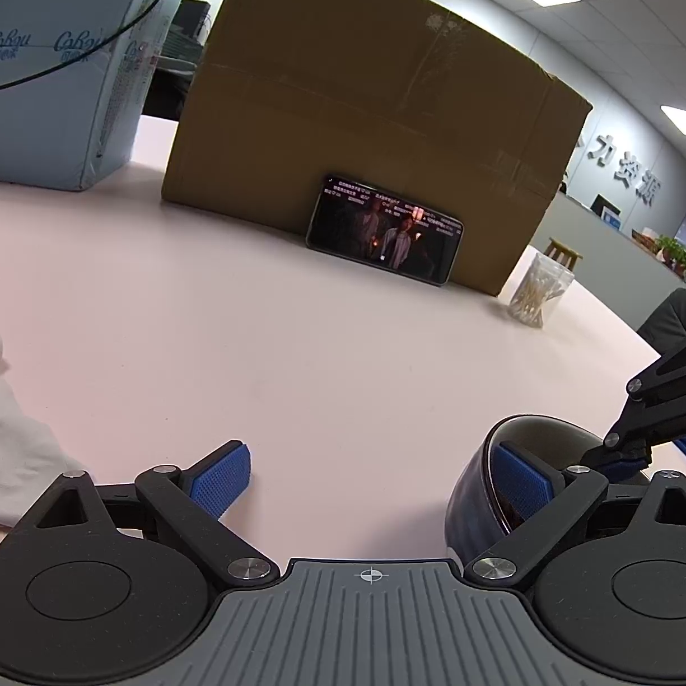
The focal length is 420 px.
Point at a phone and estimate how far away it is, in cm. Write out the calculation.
Location: (358, 222)
Edge pixels: (375, 266), (396, 196)
Size in pixels = √((396 - 375)² + (266 - 196)²) = 73 px
Real size ≈ 7.2 cm
Depth = focal length · real size / size in pixels = 420 · 7.2 / 73 = 41.4 cm
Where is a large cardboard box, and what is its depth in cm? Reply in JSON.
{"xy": [327, 68], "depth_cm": 31.2}
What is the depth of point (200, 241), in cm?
30.6
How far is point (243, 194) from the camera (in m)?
0.363
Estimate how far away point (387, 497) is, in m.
0.173
